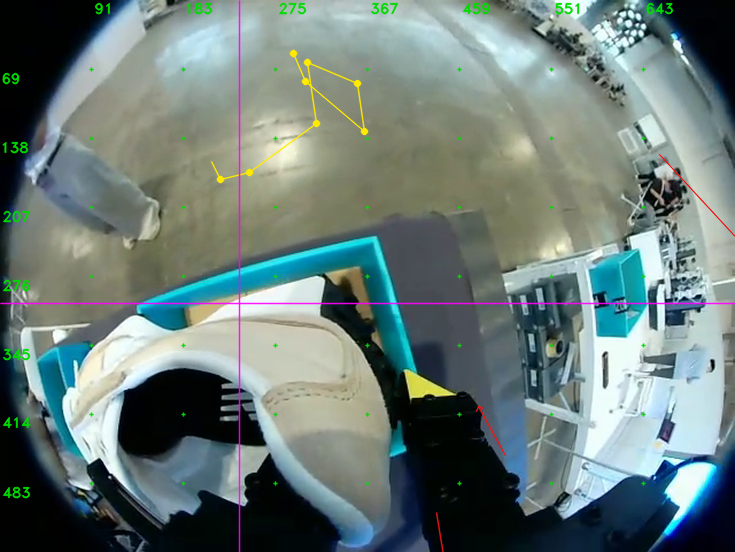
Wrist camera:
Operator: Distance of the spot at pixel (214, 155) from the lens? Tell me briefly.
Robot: Estimated at 108.2 cm.
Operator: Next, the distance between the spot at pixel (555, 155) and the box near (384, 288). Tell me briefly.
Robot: Roughly 278.3 cm in a straight line.
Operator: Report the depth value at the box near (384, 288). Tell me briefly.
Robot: Roughly 30.9 cm.
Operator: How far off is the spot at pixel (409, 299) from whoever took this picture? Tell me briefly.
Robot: Close to 45.3 cm.
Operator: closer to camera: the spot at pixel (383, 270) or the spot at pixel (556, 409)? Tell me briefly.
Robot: The spot at pixel (383, 270), it seems.
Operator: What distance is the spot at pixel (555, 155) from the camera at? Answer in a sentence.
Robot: The camera is 185.8 cm from the spot at pixel (555, 155).
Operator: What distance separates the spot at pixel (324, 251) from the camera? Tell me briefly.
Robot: 28.2 cm or so.
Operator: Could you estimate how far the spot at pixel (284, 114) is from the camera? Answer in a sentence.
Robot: Its depth is about 122.2 cm.
